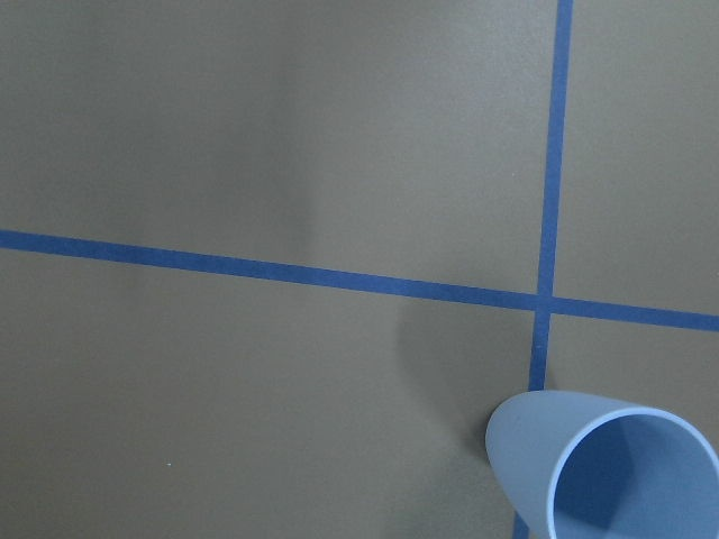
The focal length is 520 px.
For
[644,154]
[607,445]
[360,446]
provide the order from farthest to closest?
[644,154]
[360,446]
[607,445]

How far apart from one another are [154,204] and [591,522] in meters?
0.290

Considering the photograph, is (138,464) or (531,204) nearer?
(138,464)

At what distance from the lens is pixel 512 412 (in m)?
0.277

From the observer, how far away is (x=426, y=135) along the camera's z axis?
0.314 metres

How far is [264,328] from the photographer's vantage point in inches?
11.82

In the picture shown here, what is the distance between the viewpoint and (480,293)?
0.314m

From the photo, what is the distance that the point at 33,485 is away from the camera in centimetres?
28.5

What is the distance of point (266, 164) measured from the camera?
0.304 metres

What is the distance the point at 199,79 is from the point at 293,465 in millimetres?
229

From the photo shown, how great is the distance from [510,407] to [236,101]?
233 millimetres

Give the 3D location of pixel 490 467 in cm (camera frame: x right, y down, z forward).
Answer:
(7.7, 11.6, 30.9)

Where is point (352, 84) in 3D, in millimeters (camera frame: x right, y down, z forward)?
(-5, -112, 311)

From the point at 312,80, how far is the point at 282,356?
0.163m

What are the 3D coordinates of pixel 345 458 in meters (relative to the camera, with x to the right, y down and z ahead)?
(-0.008, 0.108, 0.302)

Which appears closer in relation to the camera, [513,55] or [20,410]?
[20,410]

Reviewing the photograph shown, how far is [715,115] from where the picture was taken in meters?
0.334

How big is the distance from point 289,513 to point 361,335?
4.30 inches

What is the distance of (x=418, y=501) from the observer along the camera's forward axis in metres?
0.305

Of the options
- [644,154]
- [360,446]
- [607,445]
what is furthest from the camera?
[644,154]

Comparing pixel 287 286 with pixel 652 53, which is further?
pixel 652 53

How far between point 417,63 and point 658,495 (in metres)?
0.264

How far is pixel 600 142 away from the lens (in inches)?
12.81
